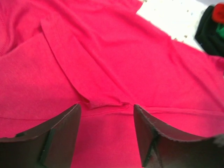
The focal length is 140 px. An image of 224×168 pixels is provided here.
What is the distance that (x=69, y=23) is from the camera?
8.70 inches

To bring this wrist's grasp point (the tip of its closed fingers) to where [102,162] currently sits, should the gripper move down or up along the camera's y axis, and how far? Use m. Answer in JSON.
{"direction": "down", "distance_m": 0.082}

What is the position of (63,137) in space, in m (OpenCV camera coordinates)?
(-0.036, 0.036, 0.094)

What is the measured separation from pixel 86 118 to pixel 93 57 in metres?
0.099

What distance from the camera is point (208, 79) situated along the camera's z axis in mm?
387

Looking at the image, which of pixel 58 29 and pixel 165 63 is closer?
pixel 58 29

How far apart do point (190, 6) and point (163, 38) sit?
27.4 centimetres

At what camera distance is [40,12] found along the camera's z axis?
0.661 feet

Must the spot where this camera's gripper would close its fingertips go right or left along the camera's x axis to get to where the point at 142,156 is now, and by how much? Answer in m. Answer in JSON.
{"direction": "right", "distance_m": 0.030}

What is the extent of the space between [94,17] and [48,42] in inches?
4.01

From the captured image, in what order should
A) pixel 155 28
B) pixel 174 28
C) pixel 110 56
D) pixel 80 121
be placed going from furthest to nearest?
pixel 174 28 > pixel 155 28 > pixel 110 56 > pixel 80 121

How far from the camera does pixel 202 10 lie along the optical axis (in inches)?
20.47

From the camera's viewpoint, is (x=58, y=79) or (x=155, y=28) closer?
(x=58, y=79)

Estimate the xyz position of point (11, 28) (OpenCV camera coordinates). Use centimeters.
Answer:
(-13.3, -7.3, 17.5)

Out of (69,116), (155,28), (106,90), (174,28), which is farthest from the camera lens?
(174,28)

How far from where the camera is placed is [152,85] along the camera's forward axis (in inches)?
10.88

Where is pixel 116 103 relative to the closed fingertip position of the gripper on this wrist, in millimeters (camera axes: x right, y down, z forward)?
(12, 6, 72)

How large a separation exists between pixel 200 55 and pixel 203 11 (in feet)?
0.822

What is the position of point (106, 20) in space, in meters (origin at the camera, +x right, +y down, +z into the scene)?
(-0.015, -0.123, 0.258)

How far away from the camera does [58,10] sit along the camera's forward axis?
8.54 inches

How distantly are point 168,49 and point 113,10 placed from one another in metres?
0.159

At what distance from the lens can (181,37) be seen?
1.280 feet

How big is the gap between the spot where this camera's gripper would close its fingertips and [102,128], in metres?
0.066

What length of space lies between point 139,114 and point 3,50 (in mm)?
178

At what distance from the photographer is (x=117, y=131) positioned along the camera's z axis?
21.0 centimetres

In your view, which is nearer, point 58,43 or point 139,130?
point 139,130

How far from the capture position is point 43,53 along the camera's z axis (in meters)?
0.186
